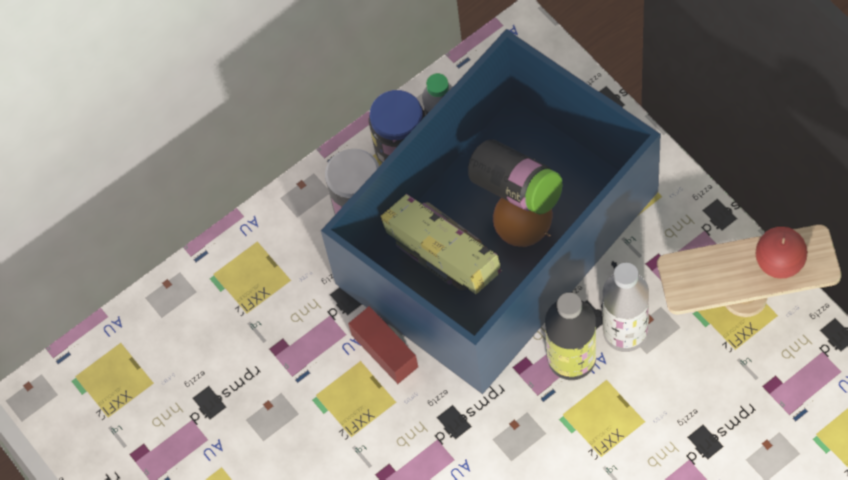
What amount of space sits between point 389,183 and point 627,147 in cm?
32.4

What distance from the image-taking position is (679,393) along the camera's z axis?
9.596 feet

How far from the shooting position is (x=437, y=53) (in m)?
3.633

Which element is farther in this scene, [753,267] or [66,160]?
[66,160]

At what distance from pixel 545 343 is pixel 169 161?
2.264 ft

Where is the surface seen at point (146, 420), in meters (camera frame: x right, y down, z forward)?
(-0.370, 0.240, 2.966)

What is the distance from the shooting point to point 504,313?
281.0cm

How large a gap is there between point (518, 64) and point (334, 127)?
2.052ft

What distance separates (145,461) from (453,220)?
53.0 centimetres

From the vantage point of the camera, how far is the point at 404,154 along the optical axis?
2931mm

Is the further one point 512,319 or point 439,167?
point 439,167

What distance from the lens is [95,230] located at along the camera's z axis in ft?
10.887

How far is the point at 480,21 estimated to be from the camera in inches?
162.61

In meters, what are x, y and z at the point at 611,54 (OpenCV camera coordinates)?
(0.343, -0.340, 4.079)

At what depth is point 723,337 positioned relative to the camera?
2.954 meters

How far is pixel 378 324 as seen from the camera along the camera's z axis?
2.952 meters

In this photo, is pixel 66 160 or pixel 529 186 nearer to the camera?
pixel 529 186
